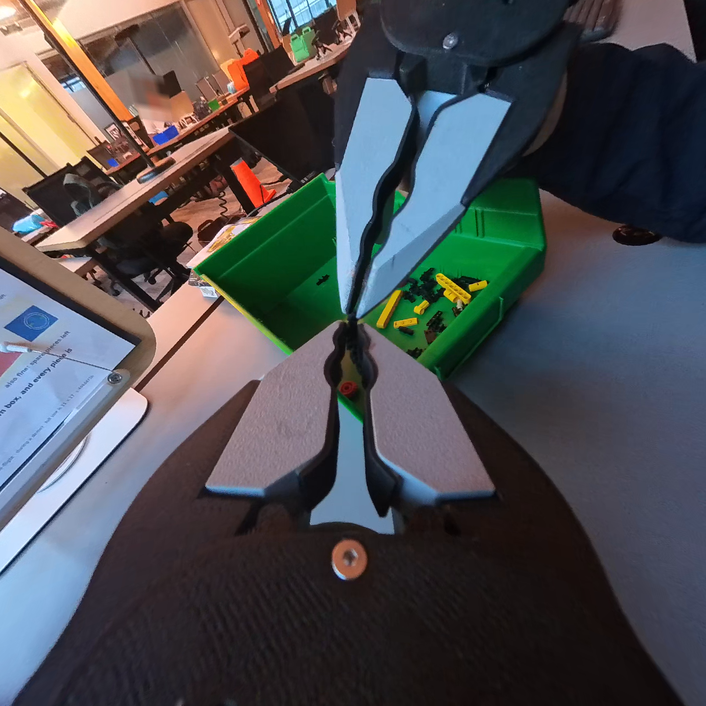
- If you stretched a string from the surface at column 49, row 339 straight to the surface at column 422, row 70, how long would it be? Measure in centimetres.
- Straight-line distance, the surface at column 49, row 339 to the surface at column 422, row 70: 39.1 centimetres.
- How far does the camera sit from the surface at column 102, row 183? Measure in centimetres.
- Seen from the camera, the surface at column 102, row 183 lies at a depth of 198.2 centimetres.
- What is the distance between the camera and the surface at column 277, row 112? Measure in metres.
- Measured from the camera, the surface at column 277, row 112 is 0.759 metres away.
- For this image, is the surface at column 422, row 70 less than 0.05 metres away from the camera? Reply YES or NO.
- NO.
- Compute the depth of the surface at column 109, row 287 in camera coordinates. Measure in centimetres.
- In this image, the depth of the surface at column 109, row 287 is roughly 319.5 centimetres.
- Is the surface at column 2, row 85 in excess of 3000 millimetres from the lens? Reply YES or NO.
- YES.
